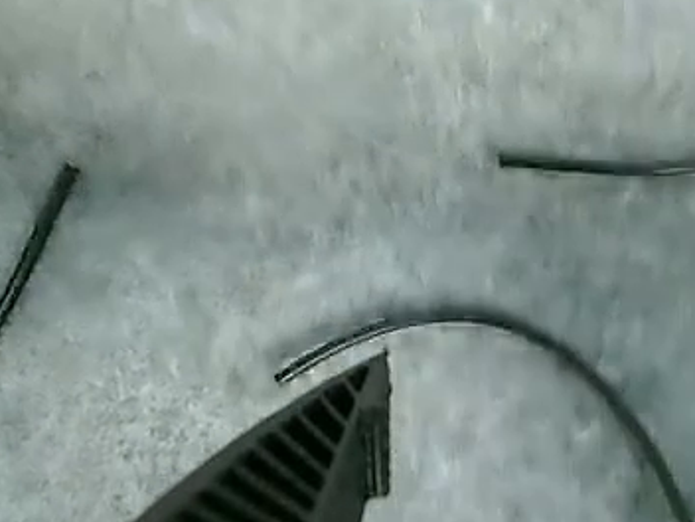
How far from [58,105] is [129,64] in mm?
22

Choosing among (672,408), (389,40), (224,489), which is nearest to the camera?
(224,489)

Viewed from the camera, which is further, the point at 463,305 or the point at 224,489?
the point at 463,305

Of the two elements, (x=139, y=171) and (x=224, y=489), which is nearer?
(x=224, y=489)

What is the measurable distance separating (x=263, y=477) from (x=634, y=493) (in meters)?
0.14

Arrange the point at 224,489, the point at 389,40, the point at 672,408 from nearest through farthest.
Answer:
the point at 224,489
the point at 672,408
the point at 389,40

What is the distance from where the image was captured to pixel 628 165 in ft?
0.72

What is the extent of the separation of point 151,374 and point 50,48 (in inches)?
3.65

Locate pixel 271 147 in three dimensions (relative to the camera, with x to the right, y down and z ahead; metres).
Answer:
(-0.020, -0.030, 0.238)

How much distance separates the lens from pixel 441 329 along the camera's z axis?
0.739 ft

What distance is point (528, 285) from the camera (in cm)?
22.2

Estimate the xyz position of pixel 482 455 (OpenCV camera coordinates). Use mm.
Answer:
(33, 48, 219)

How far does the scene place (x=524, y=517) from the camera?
215mm

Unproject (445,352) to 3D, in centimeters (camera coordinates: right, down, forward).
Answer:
(2.5, 2.3, 22.4)

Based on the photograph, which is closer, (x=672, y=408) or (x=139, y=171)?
(x=672, y=408)

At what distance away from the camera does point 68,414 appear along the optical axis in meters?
0.24

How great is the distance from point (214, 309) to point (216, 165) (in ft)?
0.12

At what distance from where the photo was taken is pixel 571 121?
22.4cm

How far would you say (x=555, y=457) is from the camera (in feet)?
0.70

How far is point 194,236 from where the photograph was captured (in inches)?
9.44

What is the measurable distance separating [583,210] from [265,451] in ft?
0.47

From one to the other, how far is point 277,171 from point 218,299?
3.7 centimetres

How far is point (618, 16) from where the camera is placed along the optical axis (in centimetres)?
22.4
